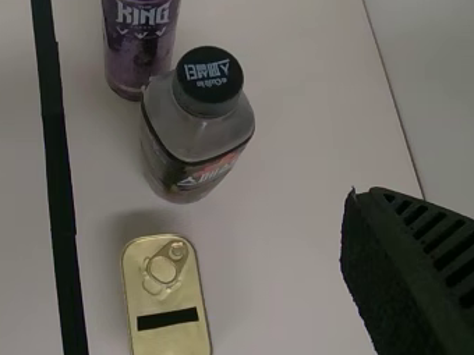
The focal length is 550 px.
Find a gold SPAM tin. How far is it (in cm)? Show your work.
Location: (167, 309)
Edge pixels: (127, 314), (202, 301)
Apparent size = sqrt((202 - 127)**2 + (314 - 301)**2) = 76 px
Actual size ~ 5.3 cm
Distance = focal length * actual size / apparent size = 550 * 5.3 / 76 = 38.4 cm
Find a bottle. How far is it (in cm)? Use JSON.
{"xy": [197, 128], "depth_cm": 33.1}
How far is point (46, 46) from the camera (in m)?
0.490
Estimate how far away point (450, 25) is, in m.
0.431
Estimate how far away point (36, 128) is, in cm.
46.3
